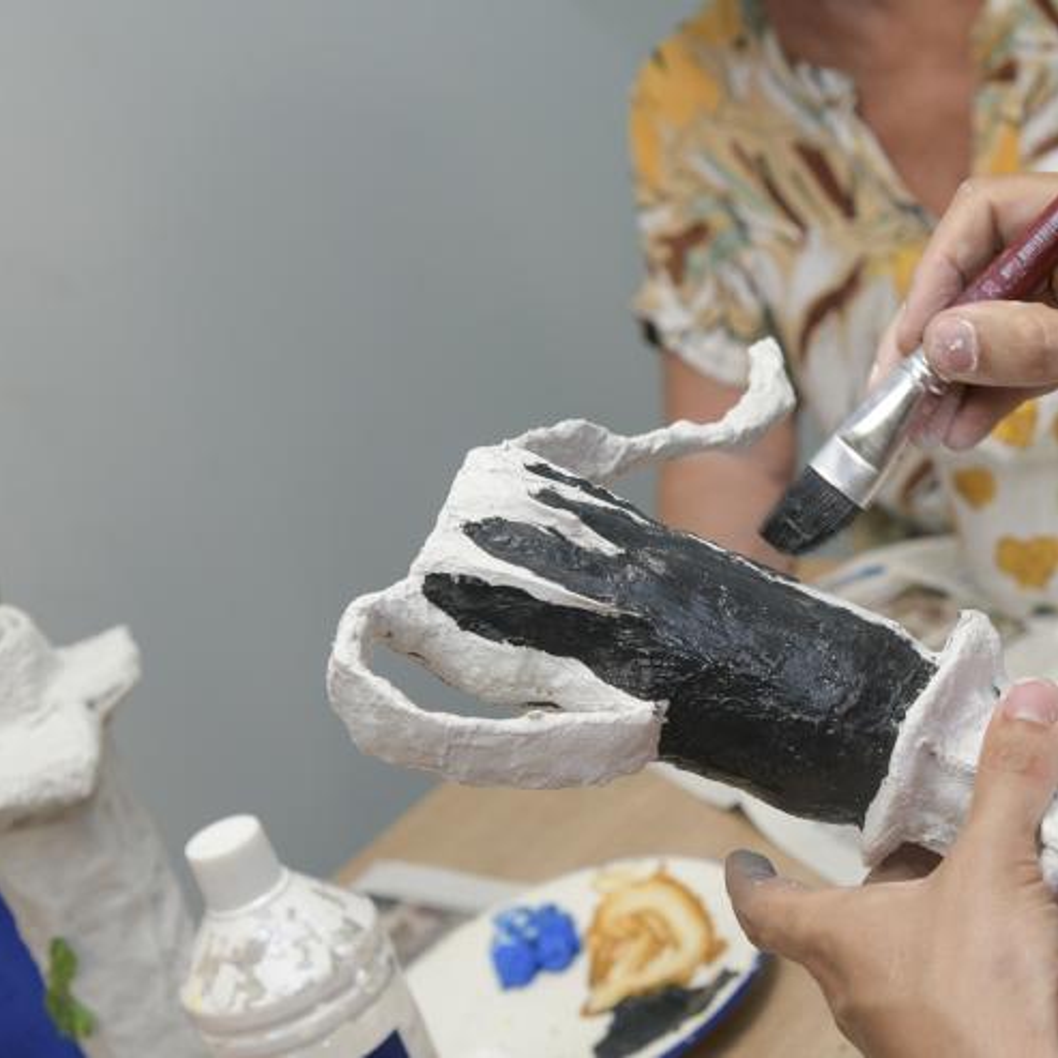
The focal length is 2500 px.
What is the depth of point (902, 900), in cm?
75.3
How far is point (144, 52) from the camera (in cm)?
154.0
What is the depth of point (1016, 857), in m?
0.738
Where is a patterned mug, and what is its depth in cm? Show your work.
Location: (1033, 507)
Edges: (1029, 614), (1037, 400)
Apparent size = √((1037 − 1029)² + (614 − 400)²) = 214 px
Actual size ≈ 10.3 cm
Distance = focal length × actual size ÷ apparent size = 2500 × 10.3 ÷ 214 = 120.3 cm
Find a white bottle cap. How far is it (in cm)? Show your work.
Location: (232, 863)
Edges: (228, 816), (239, 906)
Apparent size = √((239 − 228)² + (906 − 816)²) = 91 px
Actual size ≈ 3.0 cm
Distance = focal length × actual size ÷ apparent size = 2500 × 3.0 ÷ 91 = 82.4 cm
